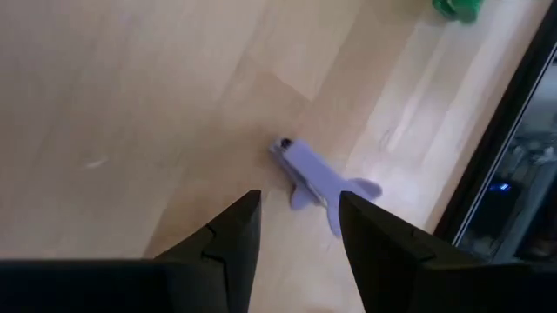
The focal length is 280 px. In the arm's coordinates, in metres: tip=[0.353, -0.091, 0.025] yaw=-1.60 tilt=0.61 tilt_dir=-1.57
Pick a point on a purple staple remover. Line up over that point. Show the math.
Purple staple remover: pixel (318, 177)
Spot straight below the gripper: (255, 174)
Offset right in the picture: about 0.020 m
Offset up in the picture: about 0.003 m
Picture right, in the arm's axes = (cos(yaw), sin(yaw)) = (cos(-1.60), sin(-1.60)) = (-0.029, -1.000)
Picture up, in the arm's axes = (-sin(yaw), cos(yaw)) = (1.000, -0.029)
Move = offset right * picture right + offset up * picture up = 0.020 * (-0.029, -1.000) + 0.003 * (1.000, -0.029) = (0.002, -0.020) m
Goal = tip + move = (0.353, -0.091) + (0.002, -0.020) = (0.355, -0.111) m
Length of the move = sqrt(0.002^2 + (-0.020)^2) = 0.02010 m
Lined up before moving (within 0.02 m)? 0.02010 >= 0.02, so no
